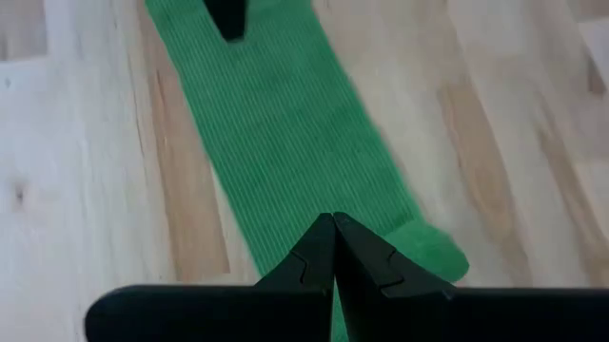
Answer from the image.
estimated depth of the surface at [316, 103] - 19.4 cm
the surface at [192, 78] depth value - 19.5 cm
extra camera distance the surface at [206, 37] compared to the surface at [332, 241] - 12.1 cm
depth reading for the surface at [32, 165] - 18.1 cm
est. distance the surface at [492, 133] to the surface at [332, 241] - 16.5 cm
